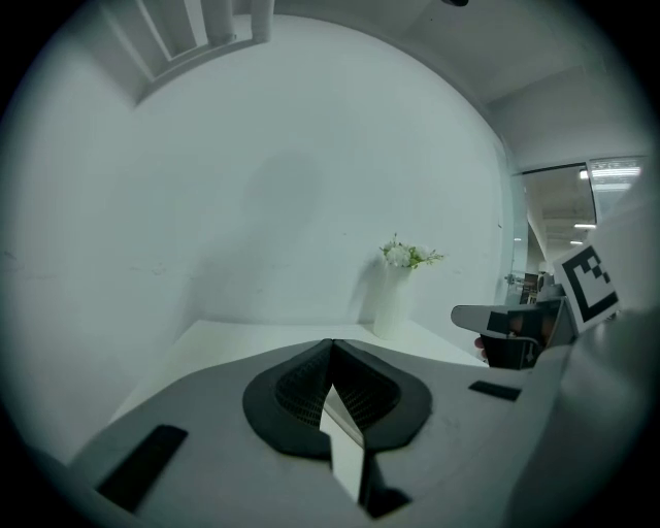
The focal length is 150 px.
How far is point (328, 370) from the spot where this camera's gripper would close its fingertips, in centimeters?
2.7

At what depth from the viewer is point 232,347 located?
314mm

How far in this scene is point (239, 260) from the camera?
418mm

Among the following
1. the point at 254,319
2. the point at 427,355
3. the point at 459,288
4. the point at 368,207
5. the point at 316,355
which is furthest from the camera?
the point at 459,288

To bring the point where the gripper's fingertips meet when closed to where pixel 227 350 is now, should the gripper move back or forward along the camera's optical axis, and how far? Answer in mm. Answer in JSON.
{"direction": "forward", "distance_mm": 188}

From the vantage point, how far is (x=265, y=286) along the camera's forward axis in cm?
44.6

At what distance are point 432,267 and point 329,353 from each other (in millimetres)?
694

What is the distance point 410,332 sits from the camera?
49.7 centimetres

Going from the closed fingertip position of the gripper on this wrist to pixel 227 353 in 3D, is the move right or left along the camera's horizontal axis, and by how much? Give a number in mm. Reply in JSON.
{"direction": "left", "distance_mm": 244}

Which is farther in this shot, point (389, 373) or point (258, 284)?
point (258, 284)

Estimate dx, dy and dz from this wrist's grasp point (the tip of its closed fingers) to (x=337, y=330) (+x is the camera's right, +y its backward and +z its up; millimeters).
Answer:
(14, -368, -163)

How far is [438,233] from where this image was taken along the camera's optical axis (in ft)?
2.030

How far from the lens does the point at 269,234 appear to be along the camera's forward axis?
17.12 inches

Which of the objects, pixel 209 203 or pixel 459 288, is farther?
pixel 459 288

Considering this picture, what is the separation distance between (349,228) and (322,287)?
211 mm

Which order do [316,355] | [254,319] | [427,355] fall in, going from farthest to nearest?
[254,319], [427,355], [316,355]

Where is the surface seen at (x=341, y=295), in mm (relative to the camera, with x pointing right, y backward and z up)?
(37, -518, -108)

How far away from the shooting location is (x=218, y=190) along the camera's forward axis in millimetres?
373

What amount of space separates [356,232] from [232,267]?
15.87 inches

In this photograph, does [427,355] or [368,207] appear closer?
[427,355]

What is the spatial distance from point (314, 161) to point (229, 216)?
0.308 m

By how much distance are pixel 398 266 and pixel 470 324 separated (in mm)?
293

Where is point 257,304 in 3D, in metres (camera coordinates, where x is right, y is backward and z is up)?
(-0.225, -0.443, -0.126)

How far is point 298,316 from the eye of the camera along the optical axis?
0.482 metres

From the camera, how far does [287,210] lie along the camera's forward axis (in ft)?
1.445

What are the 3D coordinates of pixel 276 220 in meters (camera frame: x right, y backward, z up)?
(-0.159, -0.436, 0.129)

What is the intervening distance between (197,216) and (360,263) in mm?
538
